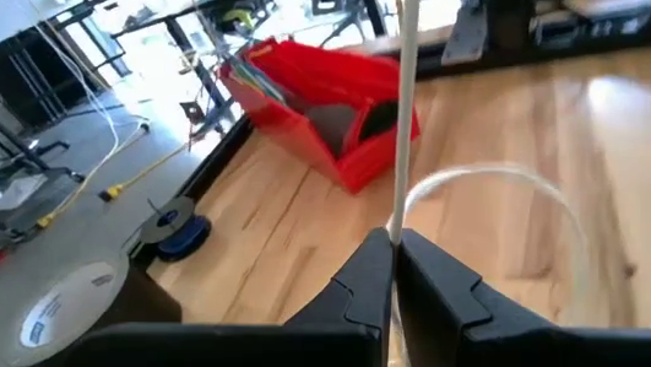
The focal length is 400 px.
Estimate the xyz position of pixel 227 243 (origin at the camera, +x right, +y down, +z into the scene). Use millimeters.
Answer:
(-105, 65, 434)

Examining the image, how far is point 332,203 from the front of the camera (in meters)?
0.420

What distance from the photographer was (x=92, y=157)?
3451 mm

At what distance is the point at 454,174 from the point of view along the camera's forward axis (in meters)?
0.379

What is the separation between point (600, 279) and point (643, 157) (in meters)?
0.132

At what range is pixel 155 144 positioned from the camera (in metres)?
3.274

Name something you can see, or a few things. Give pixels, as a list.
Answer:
- white cord (407,104)

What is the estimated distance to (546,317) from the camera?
9.72 inches

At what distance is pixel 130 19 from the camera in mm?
2560

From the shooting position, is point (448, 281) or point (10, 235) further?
point (10, 235)

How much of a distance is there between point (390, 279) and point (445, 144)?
0.370 metres

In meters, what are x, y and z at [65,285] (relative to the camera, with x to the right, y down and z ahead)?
(-0.235, 0.092, 0.369)

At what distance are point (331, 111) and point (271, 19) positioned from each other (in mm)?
3234

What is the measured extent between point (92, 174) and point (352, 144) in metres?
3.376

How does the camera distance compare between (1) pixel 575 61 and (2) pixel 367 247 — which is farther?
(1) pixel 575 61

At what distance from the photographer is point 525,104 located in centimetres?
42.4

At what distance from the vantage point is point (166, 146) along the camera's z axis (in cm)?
315.1

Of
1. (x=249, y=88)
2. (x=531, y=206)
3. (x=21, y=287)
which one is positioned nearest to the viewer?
(x=531, y=206)
